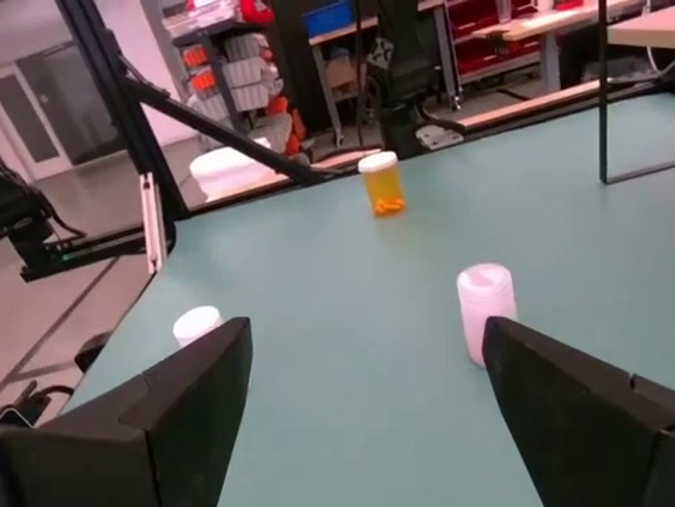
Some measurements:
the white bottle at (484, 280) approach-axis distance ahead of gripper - 6 inches
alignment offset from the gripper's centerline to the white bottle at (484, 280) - 3 inches right / 2 inches down
